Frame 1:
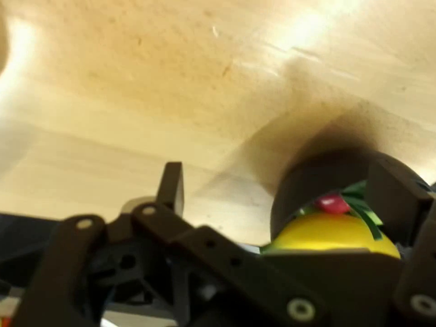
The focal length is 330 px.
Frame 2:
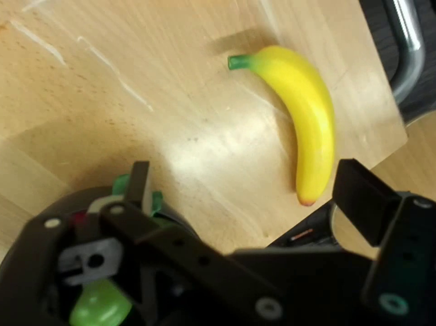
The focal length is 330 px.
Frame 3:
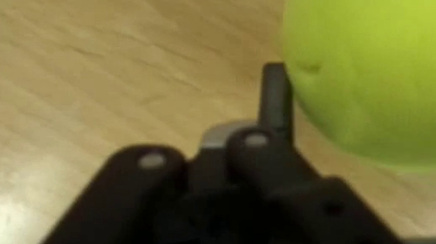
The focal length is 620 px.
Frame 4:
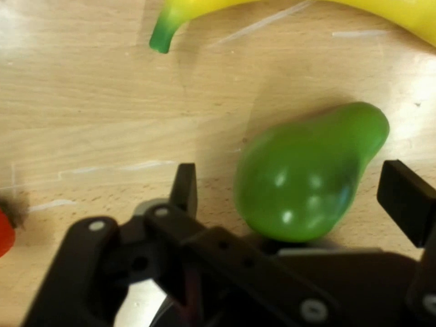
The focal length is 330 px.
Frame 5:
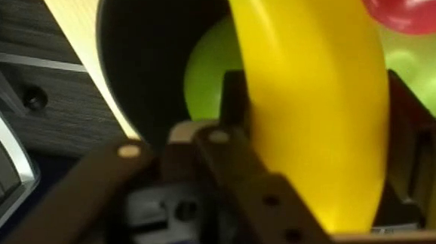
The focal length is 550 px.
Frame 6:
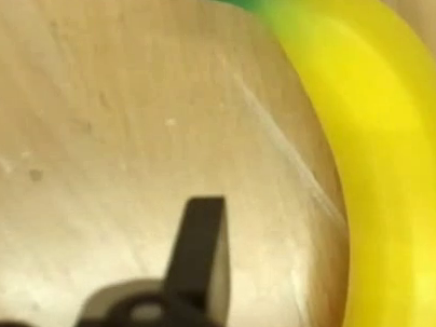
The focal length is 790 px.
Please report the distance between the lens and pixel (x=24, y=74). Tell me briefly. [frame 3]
Measured from the camera, pixel (x=24, y=74) is 18.7 cm away.
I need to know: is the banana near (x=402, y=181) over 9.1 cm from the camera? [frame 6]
Yes
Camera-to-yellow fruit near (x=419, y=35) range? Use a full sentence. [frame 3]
The photo places the yellow fruit near (x=419, y=35) at a depth of 12.0 cm.
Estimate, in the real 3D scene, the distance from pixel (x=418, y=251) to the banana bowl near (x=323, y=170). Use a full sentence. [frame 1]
The distance from pixel (x=418, y=251) to the banana bowl near (x=323, y=170) is 24.1 cm.
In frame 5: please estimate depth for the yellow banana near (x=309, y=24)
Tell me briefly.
The depth of the yellow banana near (x=309, y=24) is 13.5 cm.
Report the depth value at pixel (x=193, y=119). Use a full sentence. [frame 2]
The distance from the camera to pixel (x=193, y=119) comes out to 28.9 cm.
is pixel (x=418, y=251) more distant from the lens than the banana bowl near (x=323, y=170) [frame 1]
No
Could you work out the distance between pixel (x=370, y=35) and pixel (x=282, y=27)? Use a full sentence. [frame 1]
In the real scene, pixel (x=370, y=35) and pixel (x=282, y=27) are separated by 7.0 cm, point to point.
